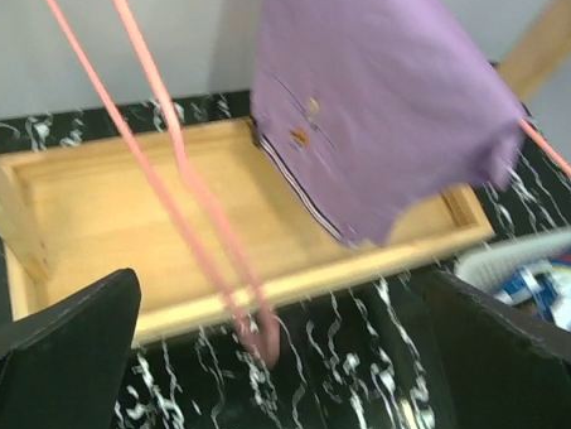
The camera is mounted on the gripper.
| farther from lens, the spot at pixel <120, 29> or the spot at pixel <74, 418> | The spot at pixel <120, 29> |
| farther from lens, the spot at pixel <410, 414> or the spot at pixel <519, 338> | The spot at pixel <410, 414> |
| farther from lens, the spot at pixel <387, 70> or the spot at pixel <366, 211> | The spot at pixel <366, 211> |
